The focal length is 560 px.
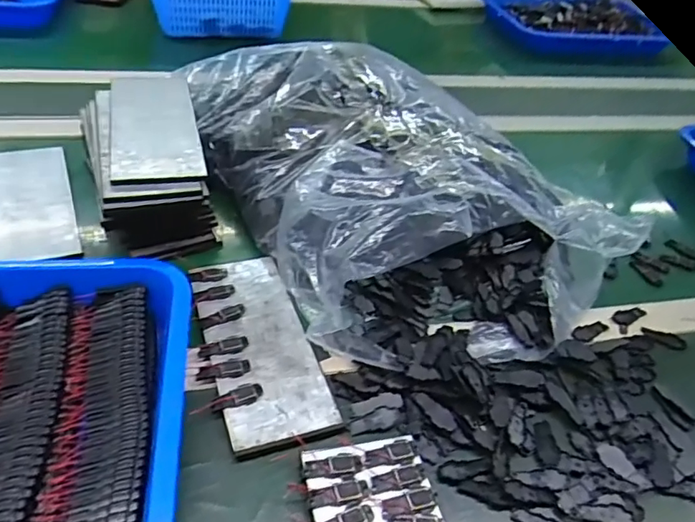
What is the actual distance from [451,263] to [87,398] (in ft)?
1.141

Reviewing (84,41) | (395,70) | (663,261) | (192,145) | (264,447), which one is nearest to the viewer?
(264,447)

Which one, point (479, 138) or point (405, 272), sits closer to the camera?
point (405, 272)

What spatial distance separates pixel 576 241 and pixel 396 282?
0.572ft

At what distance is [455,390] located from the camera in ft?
1.426

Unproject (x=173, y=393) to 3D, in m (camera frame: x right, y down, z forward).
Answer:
(-0.115, 0.088, 0.371)

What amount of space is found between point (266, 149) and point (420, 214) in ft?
0.718

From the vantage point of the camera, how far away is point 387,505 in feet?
1.166

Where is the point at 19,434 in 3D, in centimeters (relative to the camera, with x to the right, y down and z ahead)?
(-20.6, 10.9, 35.2)

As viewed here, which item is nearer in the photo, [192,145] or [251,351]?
[251,351]

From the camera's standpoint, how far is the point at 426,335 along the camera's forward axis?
0.485 m

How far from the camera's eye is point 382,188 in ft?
1.643

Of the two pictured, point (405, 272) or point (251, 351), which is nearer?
point (251, 351)

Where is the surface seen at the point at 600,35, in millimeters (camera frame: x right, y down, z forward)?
(508, -453, 1128)

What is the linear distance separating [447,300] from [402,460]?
187mm

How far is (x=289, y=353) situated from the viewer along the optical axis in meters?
0.453

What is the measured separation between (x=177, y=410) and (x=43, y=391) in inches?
3.65

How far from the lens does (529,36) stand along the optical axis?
3.574 feet

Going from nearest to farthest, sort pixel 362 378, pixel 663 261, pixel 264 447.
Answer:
pixel 264 447 → pixel 362 378 → pixel 663 261

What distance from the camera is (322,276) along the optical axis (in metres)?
0.452

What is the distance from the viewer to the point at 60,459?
352 mm

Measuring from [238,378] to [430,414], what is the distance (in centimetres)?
14.9

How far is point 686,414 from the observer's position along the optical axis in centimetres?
44.7
